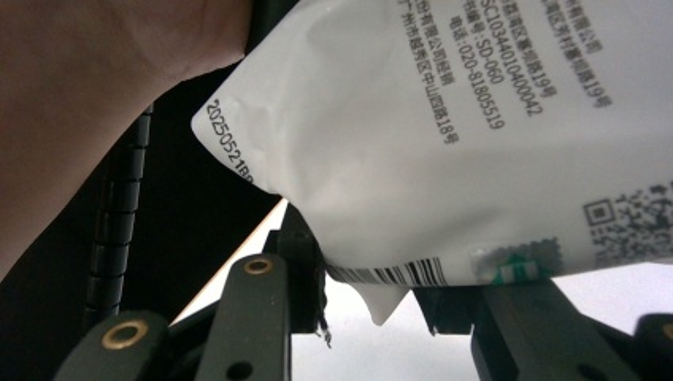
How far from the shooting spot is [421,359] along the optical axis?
0.194 metres

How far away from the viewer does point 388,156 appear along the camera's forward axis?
0.071 meters

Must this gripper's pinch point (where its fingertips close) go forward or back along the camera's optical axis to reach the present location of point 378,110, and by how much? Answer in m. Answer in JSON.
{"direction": "back", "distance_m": 0.039}

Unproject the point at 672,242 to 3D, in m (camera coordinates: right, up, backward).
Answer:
(0.062, -0.010, -0.064)

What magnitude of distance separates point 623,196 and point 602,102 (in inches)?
0.70

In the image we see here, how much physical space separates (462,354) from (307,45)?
0.579 ft

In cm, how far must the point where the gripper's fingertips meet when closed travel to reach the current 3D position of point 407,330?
13.4

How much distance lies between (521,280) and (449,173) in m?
0.025

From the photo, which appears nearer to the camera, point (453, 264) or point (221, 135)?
point (453, 264)

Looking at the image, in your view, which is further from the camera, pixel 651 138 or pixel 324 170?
pixel 324 170

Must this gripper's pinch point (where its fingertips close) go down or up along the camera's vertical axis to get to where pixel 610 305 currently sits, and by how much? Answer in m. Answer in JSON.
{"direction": "down", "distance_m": 0.049}

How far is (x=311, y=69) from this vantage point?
77 millimetres

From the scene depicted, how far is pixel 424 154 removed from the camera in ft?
0.223

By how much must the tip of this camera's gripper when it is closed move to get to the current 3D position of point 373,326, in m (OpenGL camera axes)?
(0.017, -0.085, -0.118)

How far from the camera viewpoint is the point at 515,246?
0.065 meters

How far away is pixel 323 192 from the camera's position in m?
0.078

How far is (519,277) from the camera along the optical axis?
0.067 m

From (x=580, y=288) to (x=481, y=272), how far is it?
15.1 cm

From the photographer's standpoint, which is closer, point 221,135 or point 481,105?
point 481,105

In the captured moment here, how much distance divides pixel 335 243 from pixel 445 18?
62 mm

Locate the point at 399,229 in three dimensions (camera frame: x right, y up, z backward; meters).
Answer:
(0.013, -0.008, -0.071)

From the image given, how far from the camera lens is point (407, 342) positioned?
0.208 meters

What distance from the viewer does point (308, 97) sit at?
7.7cm

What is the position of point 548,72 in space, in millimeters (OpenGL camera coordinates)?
(39, 22, -64)
